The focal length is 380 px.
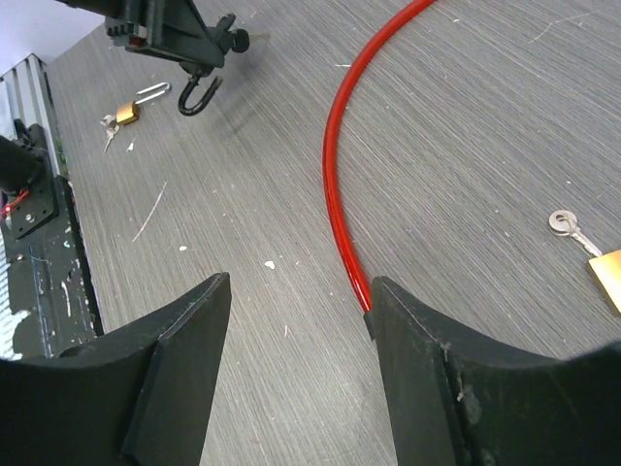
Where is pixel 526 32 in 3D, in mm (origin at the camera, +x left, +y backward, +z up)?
(-215, -366, 199)

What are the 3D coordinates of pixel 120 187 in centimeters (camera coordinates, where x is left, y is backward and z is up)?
(23.1, -47.4, 6.2)

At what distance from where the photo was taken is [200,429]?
0.11 m

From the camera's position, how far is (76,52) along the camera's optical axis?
0.65 metres

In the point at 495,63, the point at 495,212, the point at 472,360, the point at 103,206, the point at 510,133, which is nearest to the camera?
the point at 472,360

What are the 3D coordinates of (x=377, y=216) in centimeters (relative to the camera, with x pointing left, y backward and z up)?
(-6.5, -34.4, 1.9)

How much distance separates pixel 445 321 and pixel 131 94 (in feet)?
1.89

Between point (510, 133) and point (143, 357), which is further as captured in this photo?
point (510, 133)

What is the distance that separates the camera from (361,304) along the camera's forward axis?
12.07 inches

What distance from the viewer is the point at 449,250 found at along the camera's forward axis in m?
0.31

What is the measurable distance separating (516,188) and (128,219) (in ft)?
1.33

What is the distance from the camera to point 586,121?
0.31 metres

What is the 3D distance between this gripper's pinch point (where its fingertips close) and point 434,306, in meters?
0.18

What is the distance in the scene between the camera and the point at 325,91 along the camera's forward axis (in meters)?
0.42

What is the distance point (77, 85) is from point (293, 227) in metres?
0.48

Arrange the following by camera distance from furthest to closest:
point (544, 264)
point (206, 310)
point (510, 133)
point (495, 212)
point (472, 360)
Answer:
1. point (510, 133)
2. point (495, 212)
3. point (544, 264)
4. point (206, 310)
5. point (472, 360)

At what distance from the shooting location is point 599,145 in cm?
30.3

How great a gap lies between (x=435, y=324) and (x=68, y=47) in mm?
869

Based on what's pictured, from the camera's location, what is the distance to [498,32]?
1.235 ft

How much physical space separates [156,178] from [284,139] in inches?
6.57

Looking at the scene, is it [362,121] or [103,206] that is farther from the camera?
[103,206]

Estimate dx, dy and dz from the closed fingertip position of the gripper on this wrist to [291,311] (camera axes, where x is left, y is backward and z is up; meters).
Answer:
(0.010, -0.187, -0.047)

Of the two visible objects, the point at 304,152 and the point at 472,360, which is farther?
the point at 304,152

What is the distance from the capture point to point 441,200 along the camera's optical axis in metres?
0.33

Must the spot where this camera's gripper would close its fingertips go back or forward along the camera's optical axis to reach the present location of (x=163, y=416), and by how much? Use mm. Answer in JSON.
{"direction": "back", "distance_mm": 68}

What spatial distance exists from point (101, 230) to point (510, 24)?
19.74 inches

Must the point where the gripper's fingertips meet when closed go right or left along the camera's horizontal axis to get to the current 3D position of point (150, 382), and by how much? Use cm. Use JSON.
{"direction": "left", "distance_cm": 2.8}
